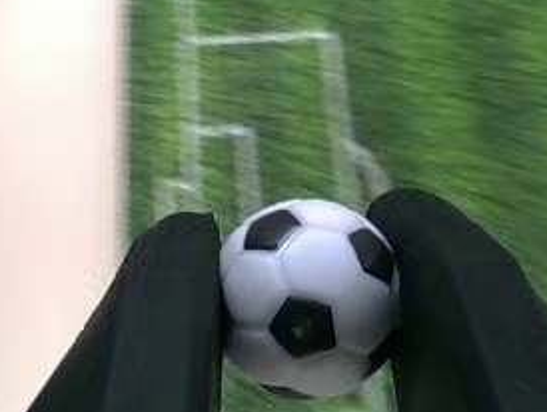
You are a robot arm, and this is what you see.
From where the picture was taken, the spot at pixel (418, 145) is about 16.2 cm away.
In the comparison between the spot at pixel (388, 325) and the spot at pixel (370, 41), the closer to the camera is the spot at pixel (388, 325).
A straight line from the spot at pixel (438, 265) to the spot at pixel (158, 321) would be 2.8 cm long.
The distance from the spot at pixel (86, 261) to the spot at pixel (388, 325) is 8.9 cm.
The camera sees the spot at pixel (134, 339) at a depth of 6.9 cm.
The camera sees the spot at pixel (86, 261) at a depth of 15.9 cm.
